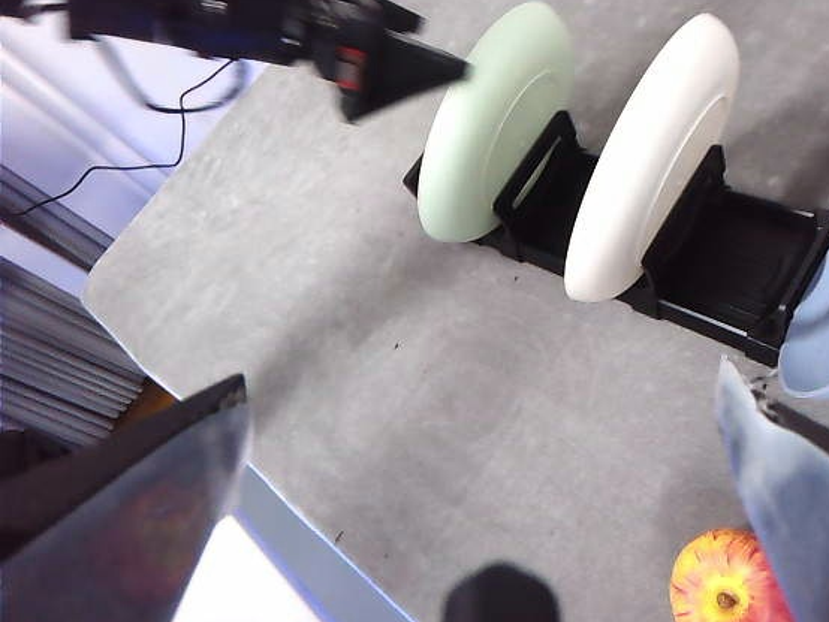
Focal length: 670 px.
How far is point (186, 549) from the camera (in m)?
0.055
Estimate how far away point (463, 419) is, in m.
0.524
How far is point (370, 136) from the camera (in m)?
0.766
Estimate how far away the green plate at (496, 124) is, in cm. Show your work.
Actual span ≈ 18.5 cm
Edge pixels: (428, 235), (556, 15)
Span in pixels = √((556 − 428)² + (235 − 15)²) = 255 px
Distance = focal length × actual span / span in pixels = 670 × 18.5 / 255 = 48.6 cm
